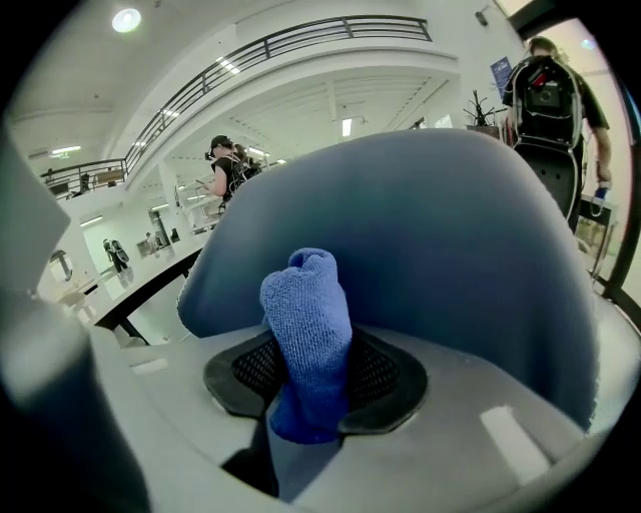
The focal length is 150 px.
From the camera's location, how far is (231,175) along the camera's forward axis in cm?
101.8

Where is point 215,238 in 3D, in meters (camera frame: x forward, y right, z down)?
(0.157, -0.121, -0.018)

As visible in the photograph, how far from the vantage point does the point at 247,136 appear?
2762 millimetres

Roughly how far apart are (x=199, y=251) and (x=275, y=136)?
4.503 meters

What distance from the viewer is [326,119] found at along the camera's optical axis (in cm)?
297.8

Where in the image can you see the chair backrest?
(452, 250)

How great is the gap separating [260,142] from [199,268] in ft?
14.911

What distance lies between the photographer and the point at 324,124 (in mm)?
3230

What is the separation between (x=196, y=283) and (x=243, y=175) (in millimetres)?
1147

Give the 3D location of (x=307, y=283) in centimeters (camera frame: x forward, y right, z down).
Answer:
(7.0, -0.5, 1.4)

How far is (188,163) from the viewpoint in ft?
9.883

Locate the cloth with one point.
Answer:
(308, 330)

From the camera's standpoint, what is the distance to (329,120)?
9.942 ft

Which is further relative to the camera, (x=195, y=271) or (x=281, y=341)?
(x=195, y=271)

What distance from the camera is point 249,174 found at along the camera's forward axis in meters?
1.064

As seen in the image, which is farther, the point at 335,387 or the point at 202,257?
the point at 202,257

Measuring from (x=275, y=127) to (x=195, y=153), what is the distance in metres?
2.146

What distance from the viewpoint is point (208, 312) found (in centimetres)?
16.8

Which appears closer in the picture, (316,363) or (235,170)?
(316,363)
